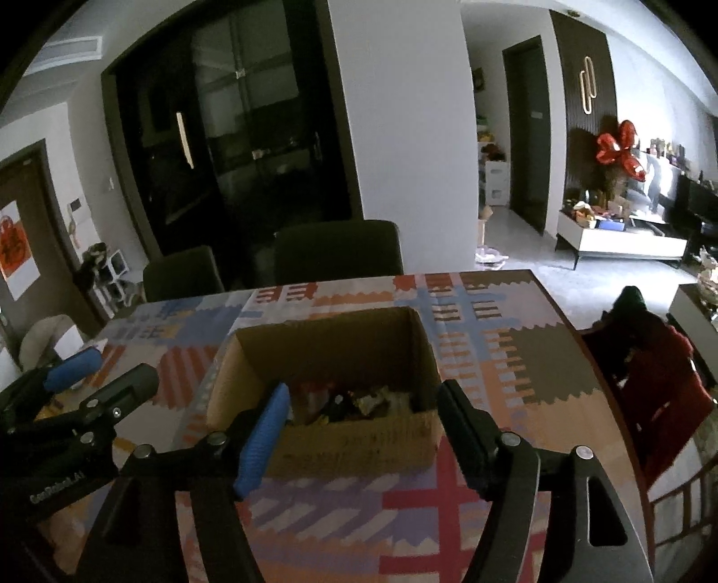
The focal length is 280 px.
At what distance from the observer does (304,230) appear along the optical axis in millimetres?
743

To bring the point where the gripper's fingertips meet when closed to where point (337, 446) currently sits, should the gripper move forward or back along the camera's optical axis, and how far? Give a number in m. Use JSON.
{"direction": "forward", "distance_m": 0.106}

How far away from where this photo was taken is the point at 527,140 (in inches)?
89.24

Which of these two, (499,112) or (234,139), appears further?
(499,112)

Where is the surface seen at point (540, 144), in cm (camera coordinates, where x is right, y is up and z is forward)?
(181.0, 167.7, 201.6)

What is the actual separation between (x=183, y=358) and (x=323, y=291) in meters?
0.376

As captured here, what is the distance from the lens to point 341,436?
0.222 meters

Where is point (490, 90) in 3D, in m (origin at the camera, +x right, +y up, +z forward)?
(1.640, 2.829, 2.453)

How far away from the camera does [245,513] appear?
26.8 centimetres

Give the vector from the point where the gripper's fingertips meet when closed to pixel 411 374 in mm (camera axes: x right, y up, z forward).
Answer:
(67, -55, 248)

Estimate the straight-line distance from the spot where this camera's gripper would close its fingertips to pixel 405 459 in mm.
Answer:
195

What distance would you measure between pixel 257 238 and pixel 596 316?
7.492 feet

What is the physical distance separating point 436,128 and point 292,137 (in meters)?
0.721

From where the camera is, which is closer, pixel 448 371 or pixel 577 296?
pixel 448 371

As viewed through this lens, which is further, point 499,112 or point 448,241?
point 499,112

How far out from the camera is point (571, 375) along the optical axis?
0.360 metres

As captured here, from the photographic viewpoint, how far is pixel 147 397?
110mm

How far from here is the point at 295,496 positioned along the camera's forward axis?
0.291 metres

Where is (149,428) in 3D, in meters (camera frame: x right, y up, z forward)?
(-0.415, -0.232, 0.381)

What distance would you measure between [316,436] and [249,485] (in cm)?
16.2

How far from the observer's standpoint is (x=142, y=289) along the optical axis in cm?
151.0

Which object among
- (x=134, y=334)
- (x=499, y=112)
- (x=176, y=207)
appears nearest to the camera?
(x=134, y=334)

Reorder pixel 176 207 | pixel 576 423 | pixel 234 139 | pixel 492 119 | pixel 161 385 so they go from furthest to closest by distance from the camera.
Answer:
pixel 492 119, pixel 176 207, pixel 234 139, pixel 161 385, pixel 576 423

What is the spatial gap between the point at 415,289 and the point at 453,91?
1.050m

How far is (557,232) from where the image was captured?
78.91 inches

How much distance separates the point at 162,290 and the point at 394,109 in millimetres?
1230

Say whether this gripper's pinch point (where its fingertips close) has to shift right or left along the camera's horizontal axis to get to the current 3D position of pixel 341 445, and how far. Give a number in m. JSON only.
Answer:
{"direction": "left", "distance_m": 0.021}
